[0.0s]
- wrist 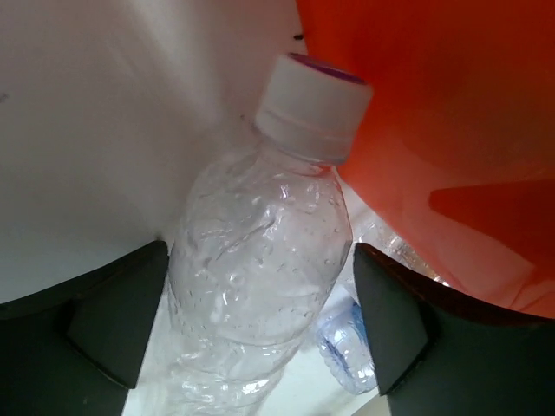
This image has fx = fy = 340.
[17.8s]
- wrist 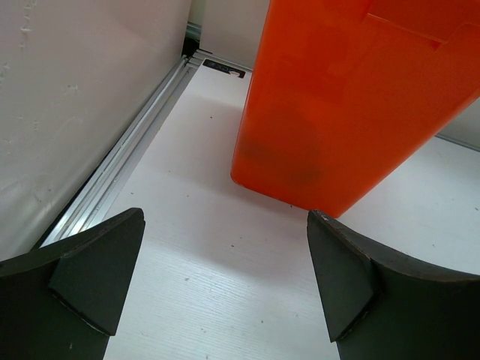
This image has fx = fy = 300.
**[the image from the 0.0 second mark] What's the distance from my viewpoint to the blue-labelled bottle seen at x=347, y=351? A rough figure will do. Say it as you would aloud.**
eleven inches

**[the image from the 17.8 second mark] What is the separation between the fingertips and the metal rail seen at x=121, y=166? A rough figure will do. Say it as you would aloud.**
eighteen inches

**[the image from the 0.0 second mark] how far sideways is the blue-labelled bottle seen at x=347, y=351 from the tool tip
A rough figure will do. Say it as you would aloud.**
right by three inches

